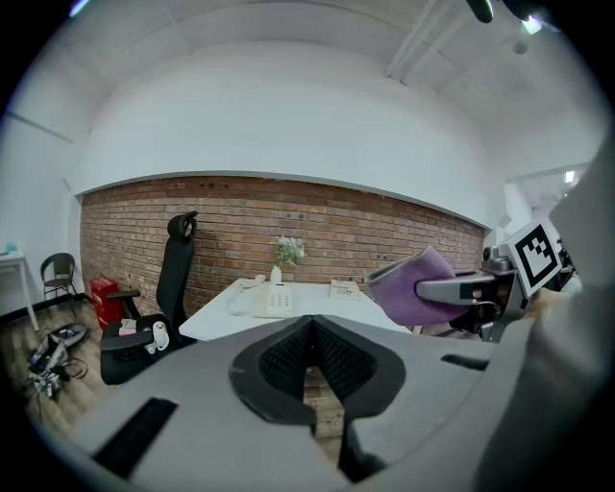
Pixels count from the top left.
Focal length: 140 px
closer to camera: the spot at pixel (289, 328) or the spot at pixel (327, 187)? Answer in a sentence.

The spot at pixel (289, 328) is nearer the lens.

Distance, the spot at pixel (209, 301) to the phone at (274, 305)? Tell me briefly.

Roughly 0.701m in a straight line.

distance camera the phone at (274, 305)
Tell me briefly.

Roughly 0.545m.

Less than 0.038m between the lens and the spot at pixel (360, 337)? Reply YES or NO.

NO

